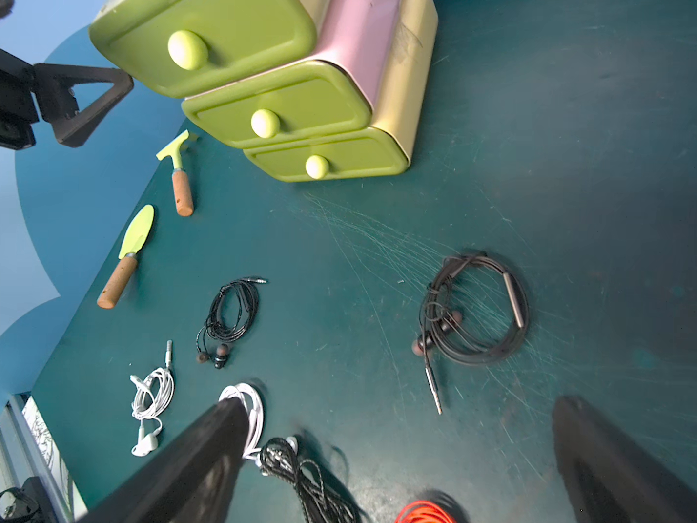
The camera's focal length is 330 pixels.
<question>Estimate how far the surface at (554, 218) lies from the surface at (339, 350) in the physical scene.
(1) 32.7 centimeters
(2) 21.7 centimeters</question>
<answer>2</answer>
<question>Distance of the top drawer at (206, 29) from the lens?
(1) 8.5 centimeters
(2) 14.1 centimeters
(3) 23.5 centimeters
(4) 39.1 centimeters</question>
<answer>3</answer>
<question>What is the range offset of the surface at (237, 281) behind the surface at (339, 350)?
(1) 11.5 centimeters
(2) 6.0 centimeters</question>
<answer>1</answer>
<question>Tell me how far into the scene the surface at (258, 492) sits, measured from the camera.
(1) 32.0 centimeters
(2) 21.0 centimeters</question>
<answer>1</answer>
